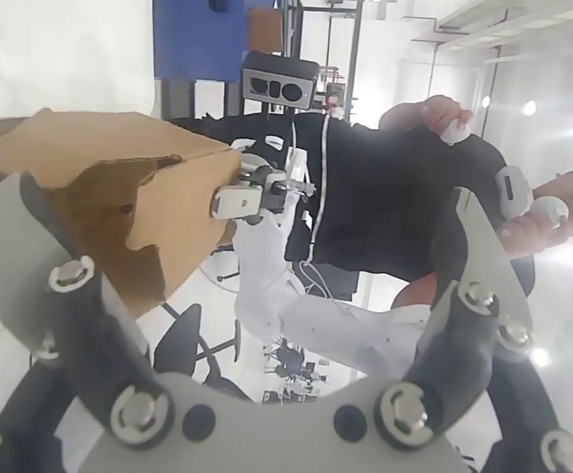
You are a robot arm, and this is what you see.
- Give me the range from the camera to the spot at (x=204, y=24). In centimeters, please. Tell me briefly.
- The spot at (x=204, y=24) lies at roughly 62.6 cm from the camera.
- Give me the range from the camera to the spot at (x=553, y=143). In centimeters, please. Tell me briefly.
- The spot at (x=553, y=143) lies at roughly 518.1 cm from the camera.
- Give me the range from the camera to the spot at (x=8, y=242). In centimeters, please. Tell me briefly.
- The spot at (x=8, y=242) lies at roughly 7.8 cm from the camera.
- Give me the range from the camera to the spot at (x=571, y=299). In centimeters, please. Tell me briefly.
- The spot at (x=571, y=299) lies at roughly 486.9 cm from the camera.
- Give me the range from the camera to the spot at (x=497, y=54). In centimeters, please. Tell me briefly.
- The spot at (x=497, y=54) lies at roughly 628.6 cm from the camera.
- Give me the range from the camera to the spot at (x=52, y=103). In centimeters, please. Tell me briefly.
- The spot at (x=52, y=103) lies at roughly 41.0 cm from the camera.
